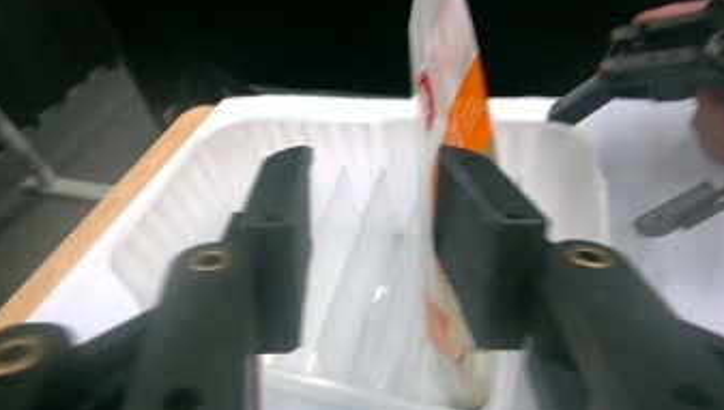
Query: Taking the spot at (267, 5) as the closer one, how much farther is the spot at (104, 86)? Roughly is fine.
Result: It's 1.0 meters deeper.
